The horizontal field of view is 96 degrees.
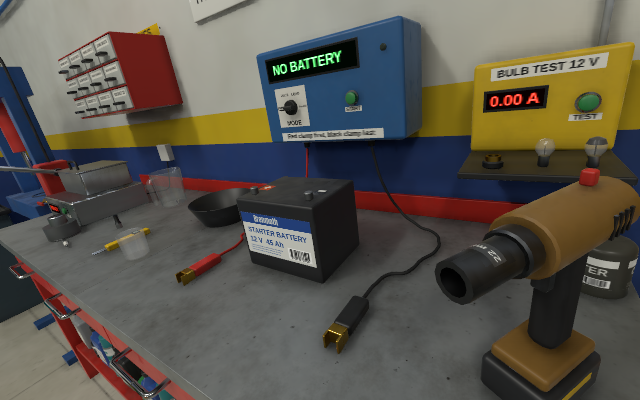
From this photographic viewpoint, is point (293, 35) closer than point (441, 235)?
No

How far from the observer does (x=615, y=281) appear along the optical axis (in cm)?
43.7

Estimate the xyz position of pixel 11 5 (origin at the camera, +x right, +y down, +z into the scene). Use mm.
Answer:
(-1960, -1236, 1833)

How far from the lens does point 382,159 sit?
0.83m

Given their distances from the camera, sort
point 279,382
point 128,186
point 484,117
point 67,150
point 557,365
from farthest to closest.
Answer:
point 67,150 > point 128,186 > point 484,117 > point 279,382 > point 557,365

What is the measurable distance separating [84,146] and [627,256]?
267.1cm

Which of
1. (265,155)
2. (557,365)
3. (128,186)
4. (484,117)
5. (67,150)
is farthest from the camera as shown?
(67,150)

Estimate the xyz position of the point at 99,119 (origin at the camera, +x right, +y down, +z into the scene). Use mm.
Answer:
(-1325, -484, 1733)

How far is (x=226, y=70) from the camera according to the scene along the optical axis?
3.383ft

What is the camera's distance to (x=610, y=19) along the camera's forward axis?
485 millimetres

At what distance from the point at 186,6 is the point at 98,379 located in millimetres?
1835

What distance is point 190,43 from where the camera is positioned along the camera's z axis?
1.08 meters

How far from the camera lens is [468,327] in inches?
17.20

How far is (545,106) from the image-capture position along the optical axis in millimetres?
518

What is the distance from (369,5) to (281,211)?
549 mm

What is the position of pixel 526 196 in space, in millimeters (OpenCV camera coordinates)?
(476, -8, 665)

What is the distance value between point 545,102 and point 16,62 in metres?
3.24

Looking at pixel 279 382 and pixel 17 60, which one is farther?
pixel 17 60

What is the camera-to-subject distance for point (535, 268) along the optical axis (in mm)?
227

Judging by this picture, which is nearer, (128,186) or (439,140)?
(439,140)

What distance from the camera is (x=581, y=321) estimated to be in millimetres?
420

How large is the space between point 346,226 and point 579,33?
1.844ft

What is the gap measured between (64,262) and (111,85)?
2.221ft
